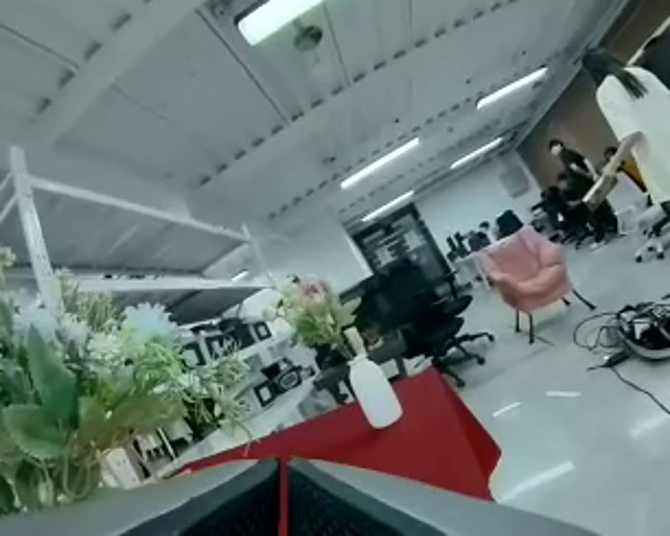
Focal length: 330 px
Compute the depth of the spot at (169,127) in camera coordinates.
2.37 m
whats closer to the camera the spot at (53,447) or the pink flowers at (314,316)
the spot at (53,447)
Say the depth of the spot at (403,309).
3.01 m
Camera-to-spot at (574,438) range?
1.22 m
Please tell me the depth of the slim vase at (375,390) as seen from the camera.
0.54 m
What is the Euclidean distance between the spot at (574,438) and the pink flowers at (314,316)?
1.45 m
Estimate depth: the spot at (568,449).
1.18 m
